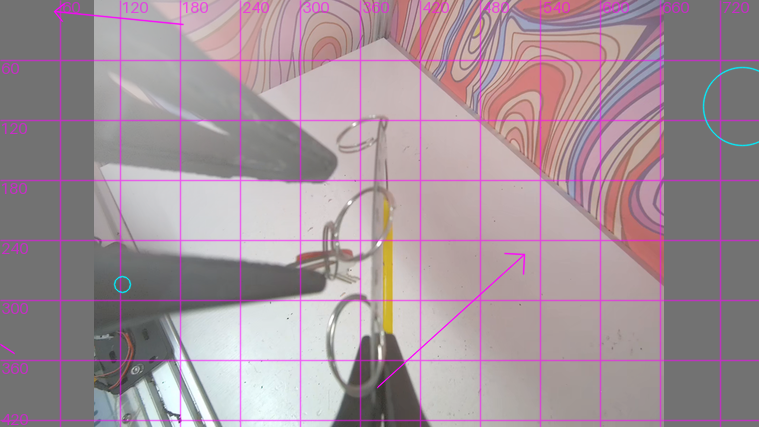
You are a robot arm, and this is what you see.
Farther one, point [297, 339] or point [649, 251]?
point [649, 251]

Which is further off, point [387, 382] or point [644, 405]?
point [644, 405]

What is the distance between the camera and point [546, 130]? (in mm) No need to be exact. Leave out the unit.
533

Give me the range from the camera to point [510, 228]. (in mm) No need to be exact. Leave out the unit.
487

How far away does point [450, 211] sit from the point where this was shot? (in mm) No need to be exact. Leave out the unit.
484

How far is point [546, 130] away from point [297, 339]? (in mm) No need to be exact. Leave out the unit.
628

